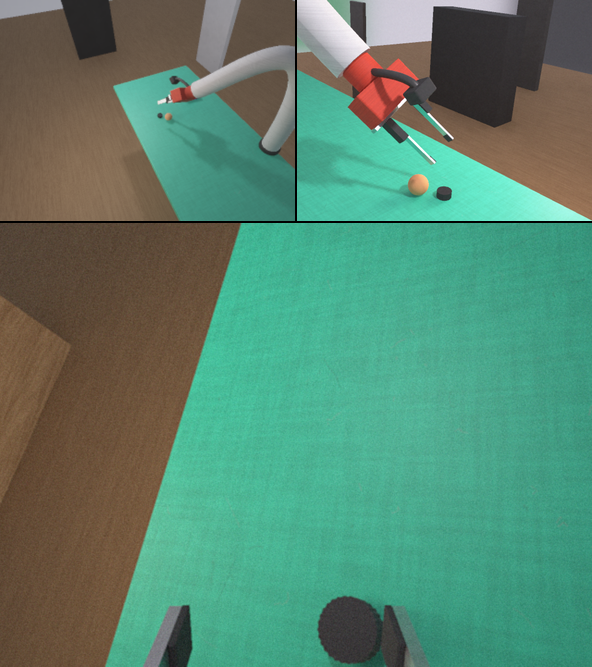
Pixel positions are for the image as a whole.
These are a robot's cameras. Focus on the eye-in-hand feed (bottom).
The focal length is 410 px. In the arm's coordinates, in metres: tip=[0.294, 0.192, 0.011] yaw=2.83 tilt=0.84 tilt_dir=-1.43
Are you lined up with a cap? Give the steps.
Cap: pixel (350, 630)
Where the gripper would land, going straight down: (370, 635)
Offset right in the picture: about -0.009 m
Offset up in the picture: about 0.002 m
Picture right, in the arm's axes = (cos(yaw), sin(yaw)) = (cos(2.83), sin(2.83)) = (-0.952, 0.307)
Picture up, in the arm's axes = (-sin(yaw), cos(yaw)) = (-0.307, -0.952)
Move = offset right * picture right + offset up * picture up = -0.009 * (-0.952, 0.307) + 0.002 * (-0.307, -0.952) = (0.008, -0.005) m
New position = tip + move = (0.294, 0.192) + (0.008, -0.005) = (0.302, 0.187) m
Distance to move = sqrt(0.008^2 + (-0.005)^2) = 0.009 m
Lined up (within 0.02 m)? 0.009 < 0.02, so yes
